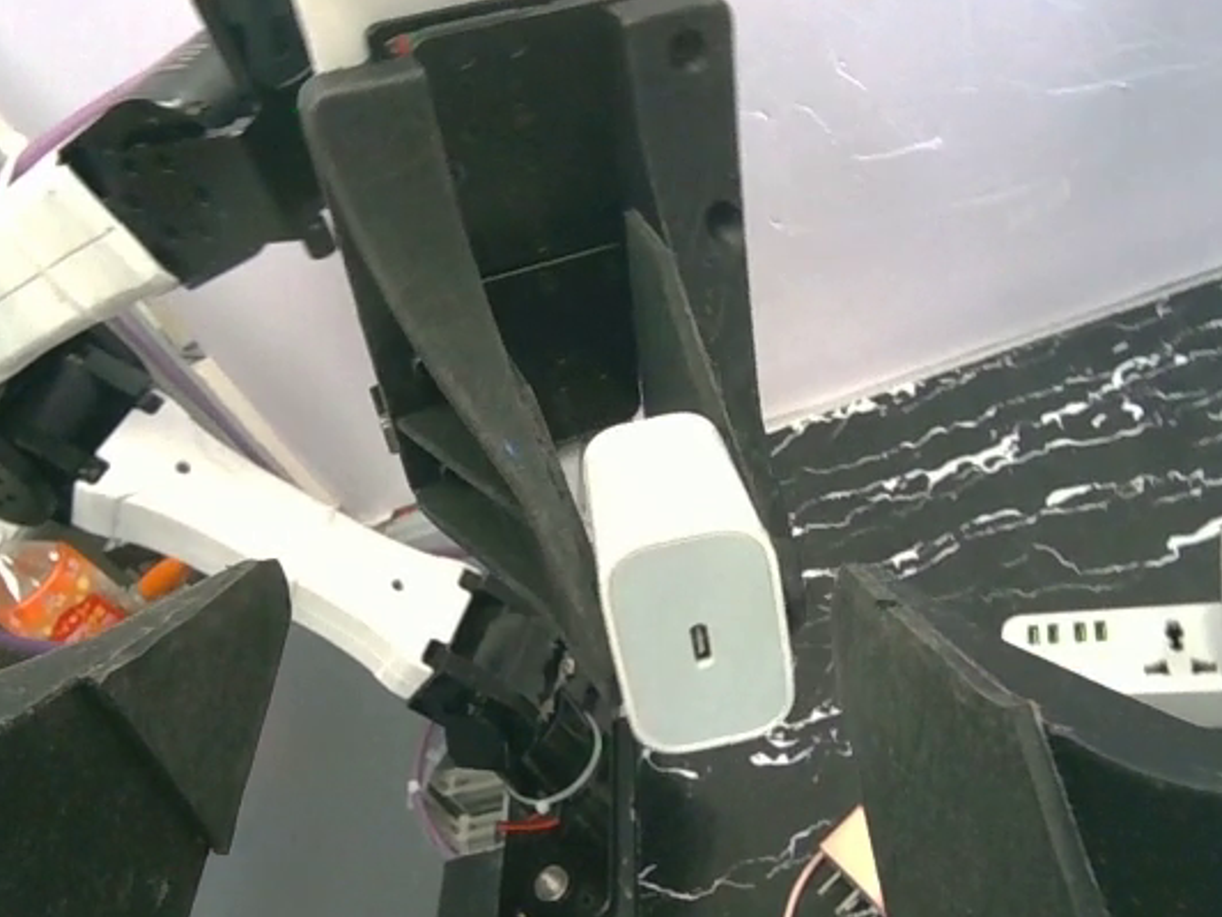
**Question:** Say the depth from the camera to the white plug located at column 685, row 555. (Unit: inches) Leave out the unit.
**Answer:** 5.9

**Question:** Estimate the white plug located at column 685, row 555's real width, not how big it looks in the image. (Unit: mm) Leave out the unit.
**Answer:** 27

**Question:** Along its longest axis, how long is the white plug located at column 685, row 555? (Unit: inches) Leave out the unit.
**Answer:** 2.3

